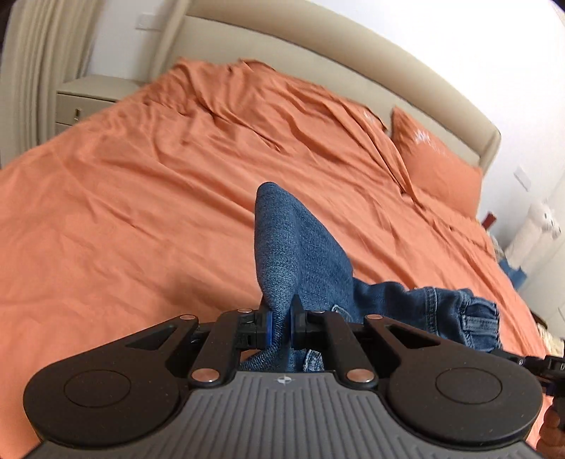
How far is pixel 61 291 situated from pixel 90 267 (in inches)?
1.92

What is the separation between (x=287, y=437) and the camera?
4.1 cm

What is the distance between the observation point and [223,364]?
65 mm

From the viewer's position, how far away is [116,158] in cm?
38.8

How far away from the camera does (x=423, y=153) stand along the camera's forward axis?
3.382 feet

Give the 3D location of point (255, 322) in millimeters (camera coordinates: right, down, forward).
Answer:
(-12, 36, 107)

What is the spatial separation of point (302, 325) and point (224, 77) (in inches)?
36.33

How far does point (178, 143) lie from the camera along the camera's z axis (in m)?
0.550

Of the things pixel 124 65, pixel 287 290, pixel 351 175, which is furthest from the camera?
pixel 124 65

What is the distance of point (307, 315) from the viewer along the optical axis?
0.110 meters

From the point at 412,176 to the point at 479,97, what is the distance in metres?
0.827

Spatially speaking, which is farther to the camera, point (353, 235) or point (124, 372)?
point (353, 235)

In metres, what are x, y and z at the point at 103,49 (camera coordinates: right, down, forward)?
(-0.992, -1.021, 0.902)

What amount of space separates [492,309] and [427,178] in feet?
3.305

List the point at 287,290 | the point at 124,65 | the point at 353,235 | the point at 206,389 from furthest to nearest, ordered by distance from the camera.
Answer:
the point at 124,65 > the point at 353,235 > the point at 287,290 > the point at 206,389

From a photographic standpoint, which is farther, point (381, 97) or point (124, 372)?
point (381, 97)

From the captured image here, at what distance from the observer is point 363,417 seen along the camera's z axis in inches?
1.78

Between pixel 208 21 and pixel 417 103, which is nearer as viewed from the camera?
pixel 208 21

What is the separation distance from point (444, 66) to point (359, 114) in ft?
2.496

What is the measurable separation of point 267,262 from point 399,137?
119.5 cm

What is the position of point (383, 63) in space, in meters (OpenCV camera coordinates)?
(0.466, -0.817, 0.986)

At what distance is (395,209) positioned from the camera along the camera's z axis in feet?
2.432

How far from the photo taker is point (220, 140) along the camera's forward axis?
620 mm
